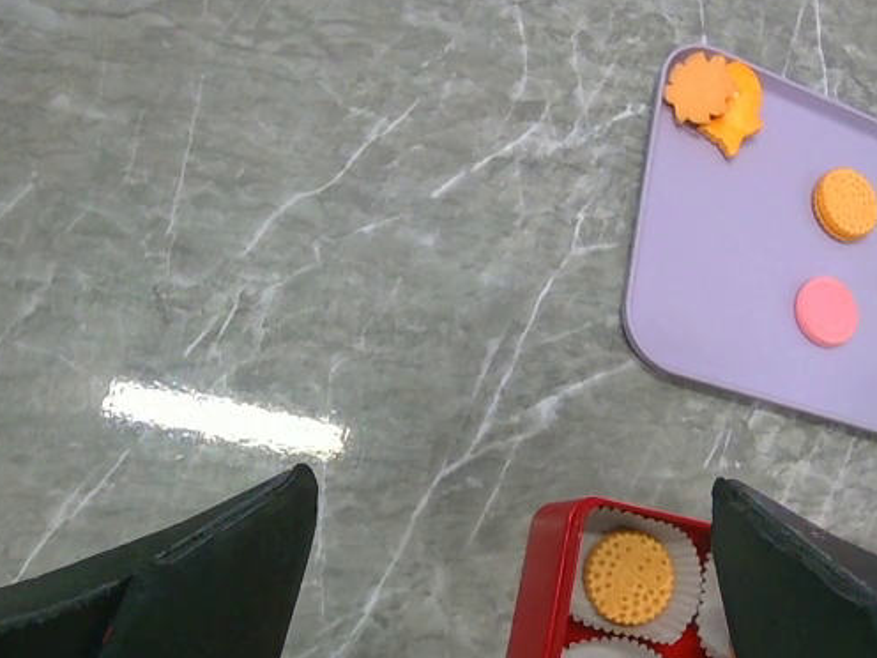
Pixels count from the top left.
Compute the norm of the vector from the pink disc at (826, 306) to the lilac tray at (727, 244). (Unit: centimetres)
approx 7.6 centimetres

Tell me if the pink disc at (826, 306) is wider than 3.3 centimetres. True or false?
True.

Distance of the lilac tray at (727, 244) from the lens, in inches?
The depth is 16.8 inches.

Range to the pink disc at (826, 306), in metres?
Around 0.438 metres.

